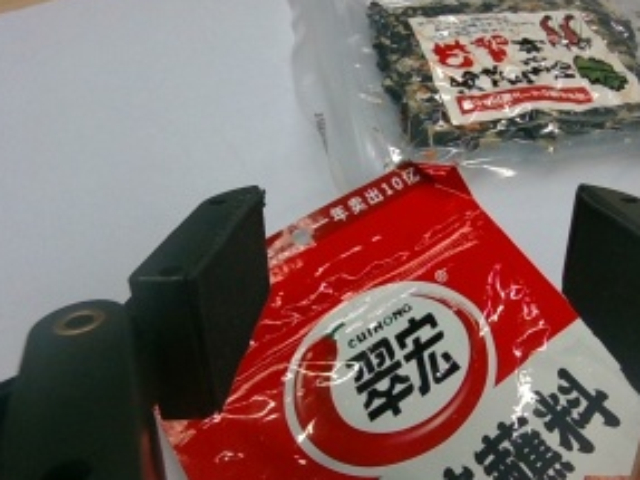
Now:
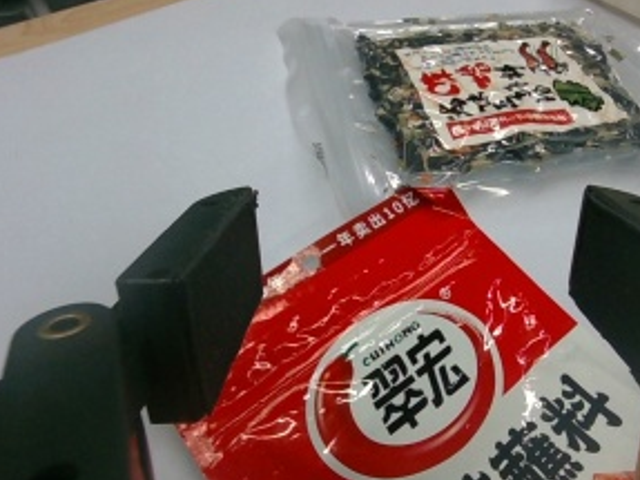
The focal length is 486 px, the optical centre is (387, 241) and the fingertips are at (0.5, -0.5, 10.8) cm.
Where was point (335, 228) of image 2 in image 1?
[329, 202]
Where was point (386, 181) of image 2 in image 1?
[388, 156]
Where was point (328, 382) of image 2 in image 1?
[310, 362]
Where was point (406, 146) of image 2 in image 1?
[412, 119]
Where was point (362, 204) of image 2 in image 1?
[360, 178]
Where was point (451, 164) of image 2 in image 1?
[458, 140]
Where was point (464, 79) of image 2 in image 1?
[479, 51]
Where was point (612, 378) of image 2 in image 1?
[613, 375]
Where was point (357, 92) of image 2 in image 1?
[365, 61]
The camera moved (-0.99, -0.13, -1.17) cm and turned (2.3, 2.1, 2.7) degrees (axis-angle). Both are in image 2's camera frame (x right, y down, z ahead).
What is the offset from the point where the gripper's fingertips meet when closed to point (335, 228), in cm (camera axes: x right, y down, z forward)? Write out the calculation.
Match in image 1: (329, 202)
Lens distortion: small
Without the rotation = (329, 202) rotated by (-2.3, -2.1, -2.7) degrees = (310, 225)
Parallax in x = 310 - 335 = -25 px
Pixels from centre = 310 - 387 = -77 px
Depth = (focal length × move right - pixels from centre × move ahead) / parallax = (486 × (-0.99) - (-77) × (-1.17)) / (-25) = (-481.14 - 90.09) / (-25) = -571.23 / (-25) = 22.8 cm
Right of the camera = (x - centre x) × depth / focal length = (335 - 387) × 22.8 / 486 = -2.4 cm
Down from the camera = (y - centre y) × depth / focal length = (228 - 241) × 22.8 / 486 = -0.6 cm
From the fingertips = (right, down, depth) - fingertips = (-2.4, -0.6, 22.8) - (0.5, -0.5, 10.8) = (-2.9, -0.1, 12.0) cm
Is that point where the fingertips would close? no
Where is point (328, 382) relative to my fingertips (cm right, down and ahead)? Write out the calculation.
Match in image 1: (310, 362)
Lens distortion: small
Without the rotation = (310, 362) rotated by (-2.3, -2.1, -2.7) degrees = (297, 388)
Parallax in x = 297 - 328 = -31 px
Pixels from centre = 297 - 387 = -90 px
Depth = (focal length × move right - pixels from centre × move ahead) / parallax = (486 × (-0.99) - (-90) × (-1.17)) / (-31) = (-481.14 - 105.3) / (-31) = -586.44 / (-31) = 18.9 cm
Right of the camera = (x - centre x) × depth / focal length = (328 - 387) × 18.9 / 486 = -2.3 cm
Down from the camera = (y - centre y) × depth / focal length = (382 - 241) × 18.9 / 486 = 5.5 cm
From the fingertips = (right, down, depth) - fingertips = (-2.3, 5.5, 18.9) - (0.5, -0.5, 10.8) = (-2.8, 6.0, 8.1) cm
Is that point where the fingertips would close? no
